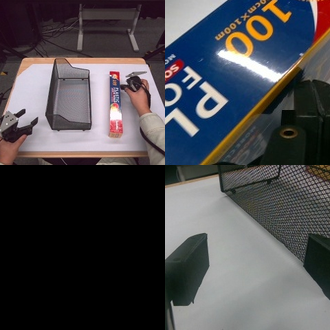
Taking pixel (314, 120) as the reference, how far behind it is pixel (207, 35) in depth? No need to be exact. 2 centimeters
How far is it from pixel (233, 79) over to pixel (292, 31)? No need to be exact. 3 centimeters
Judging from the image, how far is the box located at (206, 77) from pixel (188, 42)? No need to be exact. 2 centimeters
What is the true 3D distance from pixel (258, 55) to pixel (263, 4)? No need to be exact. 3 centimeters
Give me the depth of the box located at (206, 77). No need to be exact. 9 centimeters
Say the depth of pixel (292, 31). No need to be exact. 9 centimeters
